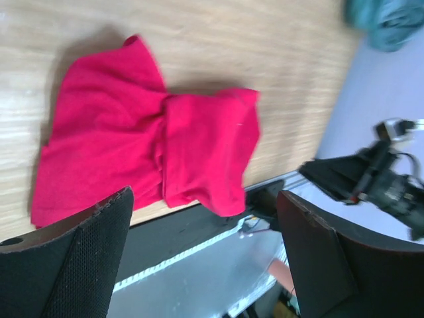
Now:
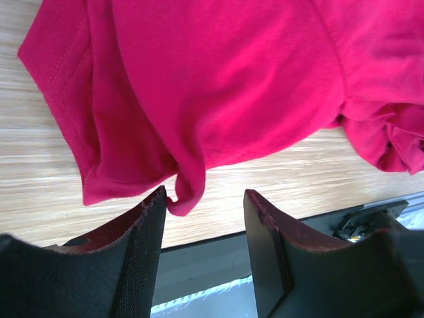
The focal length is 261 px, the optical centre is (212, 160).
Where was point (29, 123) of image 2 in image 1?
out of view
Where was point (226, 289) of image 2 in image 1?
[143, 278]
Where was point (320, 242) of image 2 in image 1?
on the gripper
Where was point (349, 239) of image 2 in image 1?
[243, 217]
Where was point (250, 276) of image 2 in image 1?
[162, 263]
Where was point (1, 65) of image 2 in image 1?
out of view
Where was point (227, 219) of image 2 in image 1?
hidden
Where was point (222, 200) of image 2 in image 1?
hidden
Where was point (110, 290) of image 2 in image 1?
on the gripper
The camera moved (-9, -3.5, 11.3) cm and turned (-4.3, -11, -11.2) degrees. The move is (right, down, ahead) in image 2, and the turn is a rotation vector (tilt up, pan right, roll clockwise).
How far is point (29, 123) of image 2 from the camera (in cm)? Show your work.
In image 1: out of view, so can't triangulate
Depth by eye ~ 13.9 cm
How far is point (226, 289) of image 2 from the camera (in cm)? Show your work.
In image 1: (143, 278)
Lens distortion: small
Without the rotation = (143, 278) rotated by (4.3, 11, 11.2) degrees = (177, 242)
Shift in x = 177 - 226 = -49 px
Pixels from centre = 177 - 212 = -35 px
Depth = (focal length * move right - pixels from centre * move ahead) / shift = (261 * (-9) - (-35) * 11.3) / (-49) = (-2349 - (-395.5)) / (-49) = -1953.5 / (-49) = 39.9 cm
